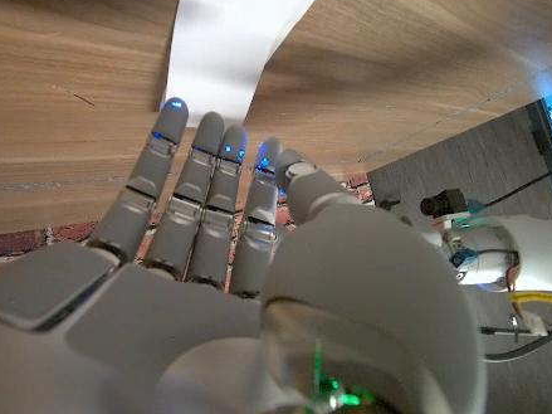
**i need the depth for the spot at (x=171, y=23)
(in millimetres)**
~183 mm

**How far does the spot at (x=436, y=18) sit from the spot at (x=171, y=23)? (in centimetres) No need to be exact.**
~24 cm

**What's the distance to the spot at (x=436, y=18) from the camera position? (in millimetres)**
~284 mm

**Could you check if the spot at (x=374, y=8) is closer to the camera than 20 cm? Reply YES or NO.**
NO

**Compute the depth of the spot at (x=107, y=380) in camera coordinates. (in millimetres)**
~48 mm

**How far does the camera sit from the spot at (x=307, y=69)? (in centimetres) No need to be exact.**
~29 cm

